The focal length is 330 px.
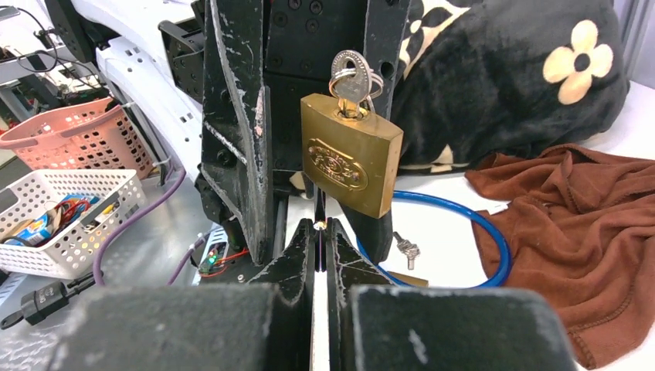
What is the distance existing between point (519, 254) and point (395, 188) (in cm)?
21.0

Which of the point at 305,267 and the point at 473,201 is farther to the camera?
the point at 473,201

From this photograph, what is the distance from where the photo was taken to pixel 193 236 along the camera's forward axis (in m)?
0.569

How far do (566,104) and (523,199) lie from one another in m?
0.165

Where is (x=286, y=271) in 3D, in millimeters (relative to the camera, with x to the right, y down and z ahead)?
(-10, 22, 87)

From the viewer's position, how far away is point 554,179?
420 millimetres

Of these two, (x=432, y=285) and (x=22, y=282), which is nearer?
(x=432, y=285)

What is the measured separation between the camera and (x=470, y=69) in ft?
1.548

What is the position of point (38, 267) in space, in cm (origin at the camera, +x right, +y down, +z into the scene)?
(-46.4, 13.1, 53.3)

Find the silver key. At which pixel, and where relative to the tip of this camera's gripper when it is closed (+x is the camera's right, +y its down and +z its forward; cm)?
[350,73], offset (0.9, -5.1, -4.7)

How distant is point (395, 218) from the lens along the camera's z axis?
19.39 inches

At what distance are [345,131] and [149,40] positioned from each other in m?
0.290

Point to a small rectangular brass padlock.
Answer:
[351,154]

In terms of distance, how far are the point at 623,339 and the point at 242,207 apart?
355 millimetres

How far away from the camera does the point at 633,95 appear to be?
2.019 feet

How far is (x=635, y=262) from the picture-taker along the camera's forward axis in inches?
13.39

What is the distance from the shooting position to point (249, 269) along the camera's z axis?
18.08 inches

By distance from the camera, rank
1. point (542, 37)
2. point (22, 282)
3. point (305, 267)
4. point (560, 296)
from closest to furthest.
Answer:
point (305, 267)
point (560, 296)
point (542, 37)
point (22, 282)

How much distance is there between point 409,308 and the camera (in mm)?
33
